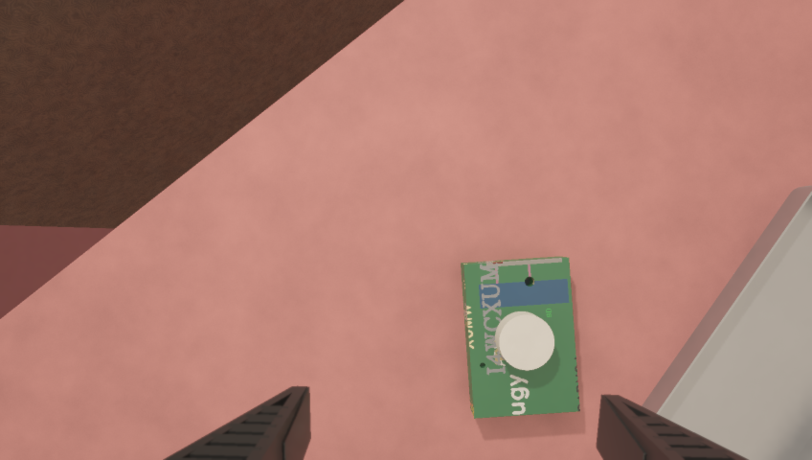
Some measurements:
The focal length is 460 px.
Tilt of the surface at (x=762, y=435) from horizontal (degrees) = 0
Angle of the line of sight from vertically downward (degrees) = 1
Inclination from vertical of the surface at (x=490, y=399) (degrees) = 90
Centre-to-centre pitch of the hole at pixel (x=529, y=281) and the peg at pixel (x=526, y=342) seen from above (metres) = 0.046
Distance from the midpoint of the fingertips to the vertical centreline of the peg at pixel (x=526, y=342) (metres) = 0.089
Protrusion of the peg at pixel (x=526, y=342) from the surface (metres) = 0.016
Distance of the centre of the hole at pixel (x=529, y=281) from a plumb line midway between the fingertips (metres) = 0.088
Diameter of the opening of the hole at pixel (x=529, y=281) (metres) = 0.008
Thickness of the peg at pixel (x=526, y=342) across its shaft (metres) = 0.043
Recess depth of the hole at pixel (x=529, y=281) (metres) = 0.013
